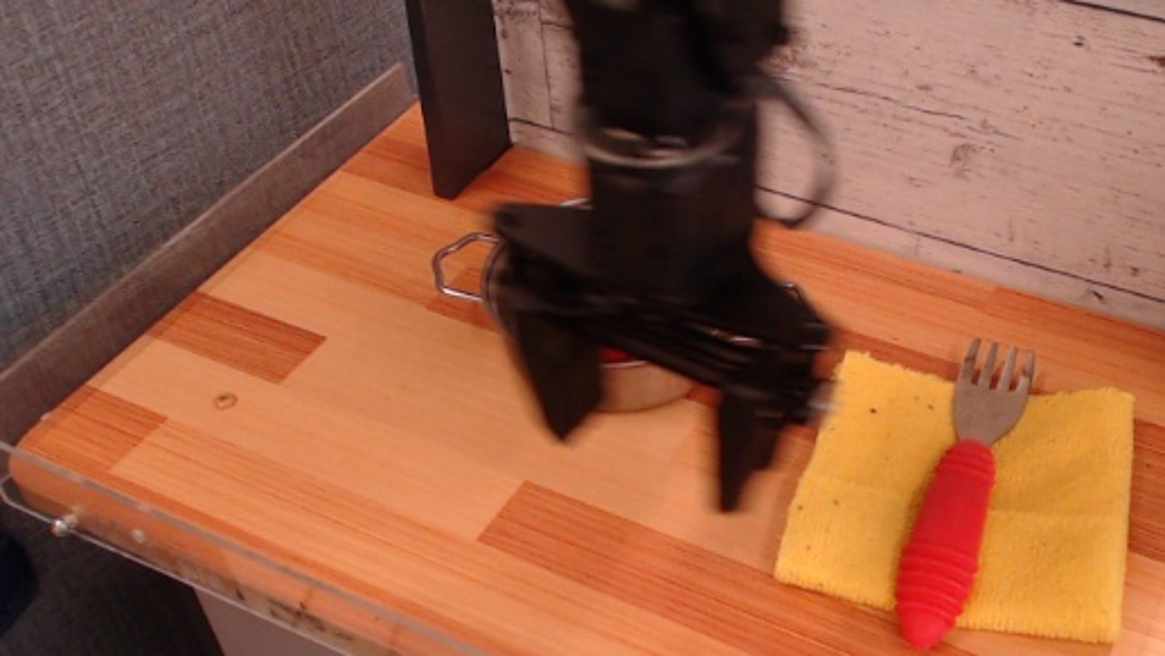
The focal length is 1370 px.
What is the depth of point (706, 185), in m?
0.34
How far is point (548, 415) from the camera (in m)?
0.40
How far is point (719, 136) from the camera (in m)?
0.33
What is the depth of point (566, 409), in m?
0.41
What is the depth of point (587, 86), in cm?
32.0
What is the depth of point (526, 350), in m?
0.39
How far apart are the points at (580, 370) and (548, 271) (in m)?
0.04
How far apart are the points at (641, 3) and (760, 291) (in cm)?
8.4
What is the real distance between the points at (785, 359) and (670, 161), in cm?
6.5
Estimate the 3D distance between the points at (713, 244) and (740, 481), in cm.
6.5
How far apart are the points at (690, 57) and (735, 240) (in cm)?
6.9
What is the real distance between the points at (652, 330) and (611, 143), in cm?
6.4
